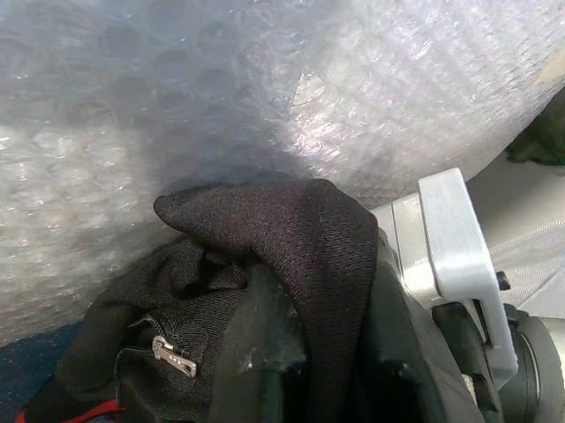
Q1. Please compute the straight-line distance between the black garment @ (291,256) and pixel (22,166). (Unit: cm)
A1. 5.9

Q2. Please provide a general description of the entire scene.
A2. Dark fabric with a small metal zipper pull lies at the bottom of the view, partly held by dark gripper fingers. Behind it, a large expanse of clear bubble wrap fills the upper part of the scene. A silver and black mechanical part is visible on the right.

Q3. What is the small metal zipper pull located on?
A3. The small metal zipper pull is on the black fabric item.

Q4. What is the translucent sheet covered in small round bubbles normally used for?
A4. It is normally used to cushion and protect items during packing or shipping.

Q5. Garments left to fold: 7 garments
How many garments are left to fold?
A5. 7 garments

